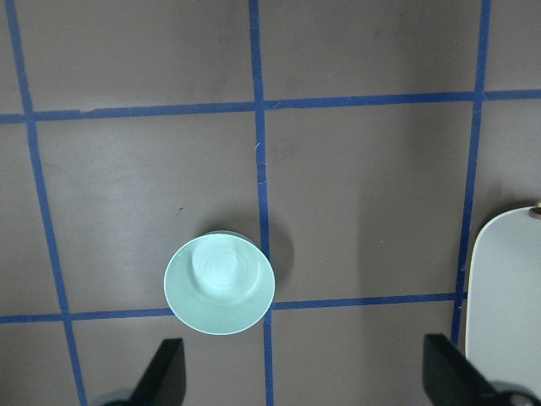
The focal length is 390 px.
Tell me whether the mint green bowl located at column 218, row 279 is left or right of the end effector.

Left for the mint green bowl located at column 218, row 279.

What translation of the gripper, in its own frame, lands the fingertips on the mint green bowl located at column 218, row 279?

You'd move 77 millimeters left, 67 millimeters down and 301 millimeters forward.

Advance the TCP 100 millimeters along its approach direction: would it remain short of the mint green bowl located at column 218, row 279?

yes

